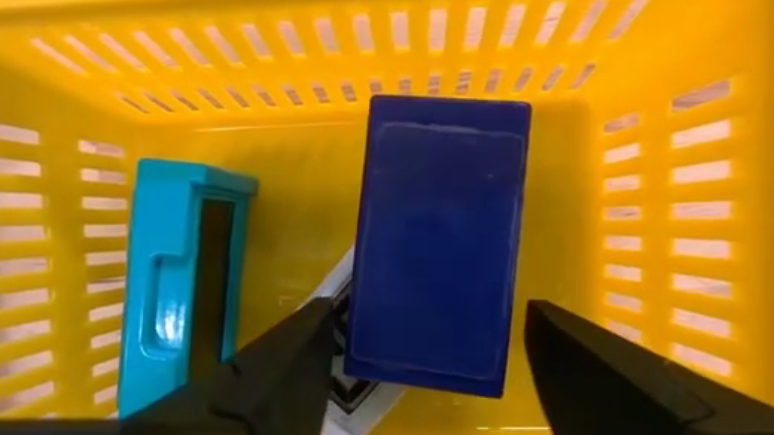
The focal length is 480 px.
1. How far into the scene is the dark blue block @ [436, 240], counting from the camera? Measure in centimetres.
9.4 centimetres
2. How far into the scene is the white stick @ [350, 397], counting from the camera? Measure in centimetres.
12.0 centimetres
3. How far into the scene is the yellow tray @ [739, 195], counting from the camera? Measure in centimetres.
8.2 centimetres
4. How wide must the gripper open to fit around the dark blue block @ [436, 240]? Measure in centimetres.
3.1 centimetres
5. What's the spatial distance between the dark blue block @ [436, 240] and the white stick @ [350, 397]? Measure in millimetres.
50 millimetres
